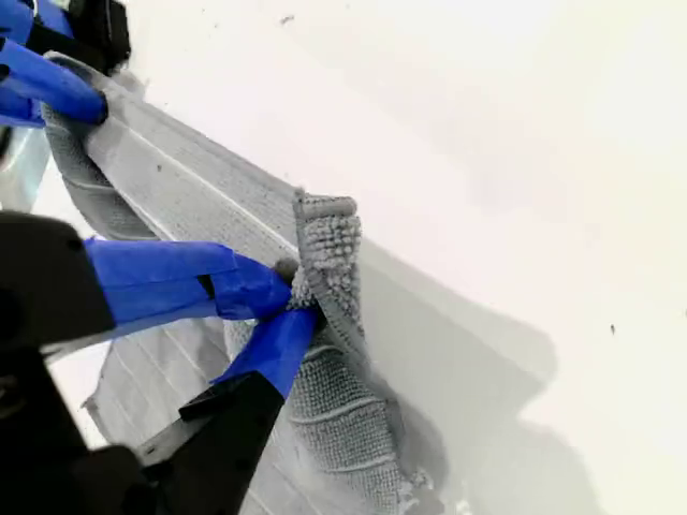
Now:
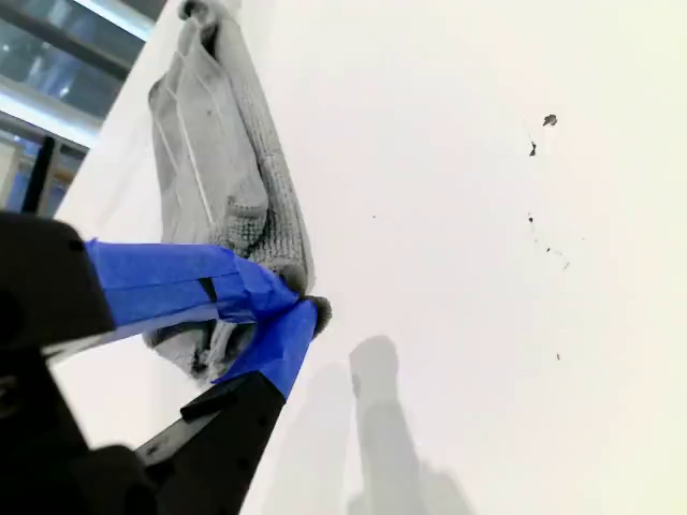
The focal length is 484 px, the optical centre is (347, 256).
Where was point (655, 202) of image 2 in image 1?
out of view
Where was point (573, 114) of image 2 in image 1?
out of view
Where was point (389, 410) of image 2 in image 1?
out of view
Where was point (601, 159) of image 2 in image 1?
out of view
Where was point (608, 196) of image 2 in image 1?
out of view
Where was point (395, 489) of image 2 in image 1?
out of view
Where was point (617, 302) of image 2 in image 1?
out of view
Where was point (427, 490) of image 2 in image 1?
out of view
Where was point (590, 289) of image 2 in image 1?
out of view
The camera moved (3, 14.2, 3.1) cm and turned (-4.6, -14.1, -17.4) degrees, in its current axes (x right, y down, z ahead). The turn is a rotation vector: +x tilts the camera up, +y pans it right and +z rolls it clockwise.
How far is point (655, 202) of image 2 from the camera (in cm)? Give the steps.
In image 1: out of view, so can't triangulate
Estimated depth ≈ 10.5 cm
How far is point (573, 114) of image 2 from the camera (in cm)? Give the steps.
In image 1: out of view, so can't triangulate
Estimated depth ≈ 12.6 cm
